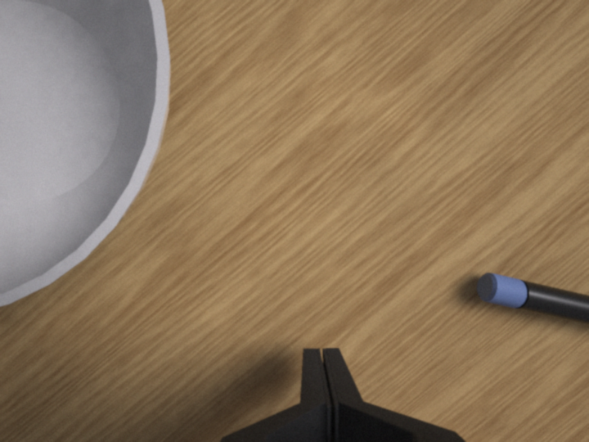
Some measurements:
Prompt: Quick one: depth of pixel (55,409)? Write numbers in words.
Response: Twelve centimetres

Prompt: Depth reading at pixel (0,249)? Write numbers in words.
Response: Ten centimetres

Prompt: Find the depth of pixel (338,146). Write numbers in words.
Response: Twelve centimetres

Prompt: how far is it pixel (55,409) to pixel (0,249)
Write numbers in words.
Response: Seven centimetres

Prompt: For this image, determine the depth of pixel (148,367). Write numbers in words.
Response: Twelve centimetres

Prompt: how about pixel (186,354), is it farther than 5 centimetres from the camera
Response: Yes

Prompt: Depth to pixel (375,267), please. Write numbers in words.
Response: Twelve centimetres

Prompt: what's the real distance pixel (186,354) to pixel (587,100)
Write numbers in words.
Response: Eighteen centimetres

